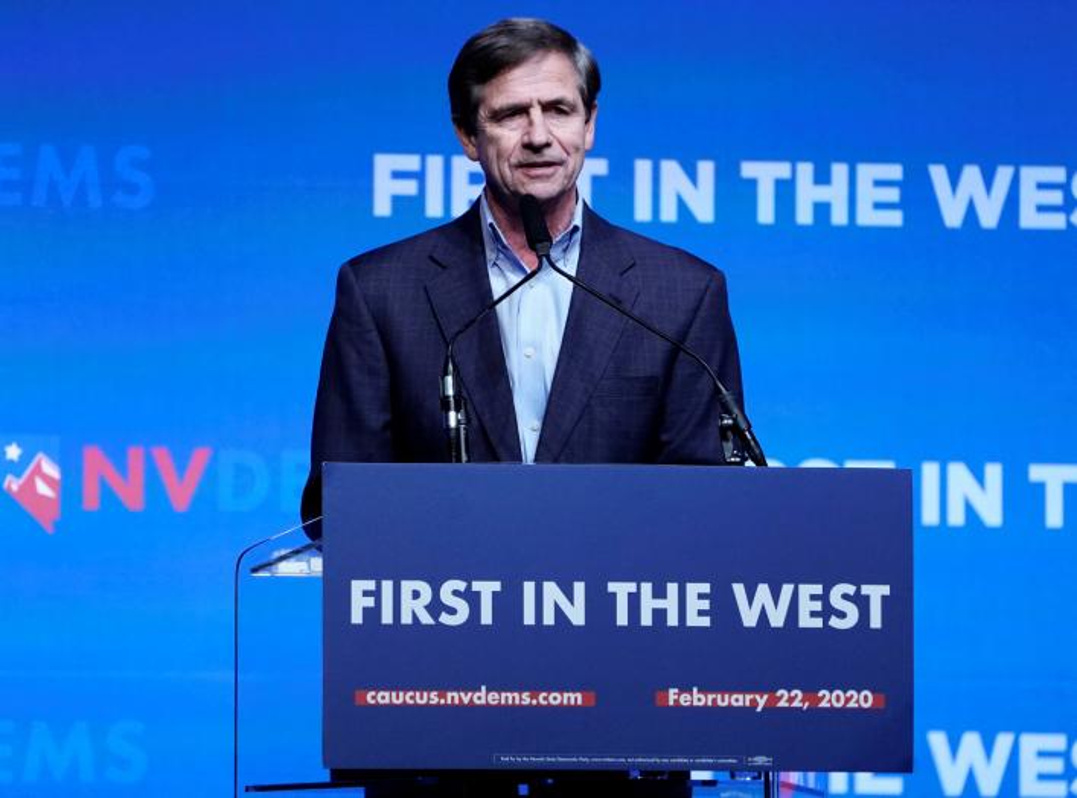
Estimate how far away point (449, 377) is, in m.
7.52
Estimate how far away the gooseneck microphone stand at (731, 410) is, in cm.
754.6
